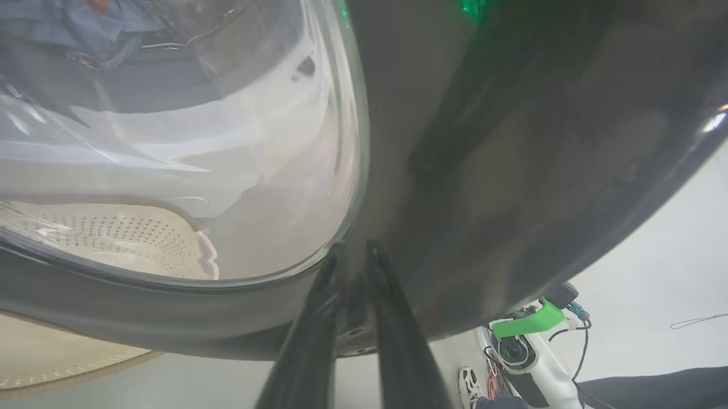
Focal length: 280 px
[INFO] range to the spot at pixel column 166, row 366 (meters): 0.473
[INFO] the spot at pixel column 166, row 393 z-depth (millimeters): 455
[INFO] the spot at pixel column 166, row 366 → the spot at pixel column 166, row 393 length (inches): 1.7
